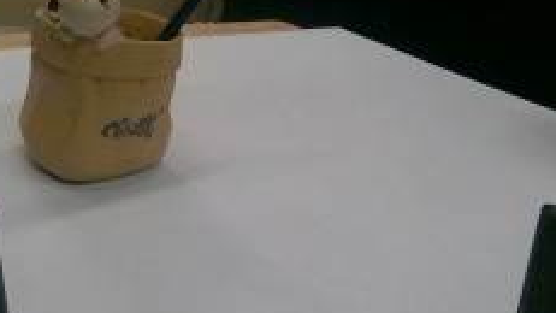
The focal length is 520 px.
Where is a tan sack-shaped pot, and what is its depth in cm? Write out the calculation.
Position in the image: (95, 119)
Edge pixels: (31, 87), (169, 103)
Size in the image = sqrt((169 - 31)**2 + (103 - 87)**2) = 139 px
Real size ~ 7.2 cm
Distance from the camera = focal length * real size / size in the image = 520 * 7.2 / 139 = 26.9 cm
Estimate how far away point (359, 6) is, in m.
1.199
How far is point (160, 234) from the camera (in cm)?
25.7
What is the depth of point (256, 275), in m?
0.243
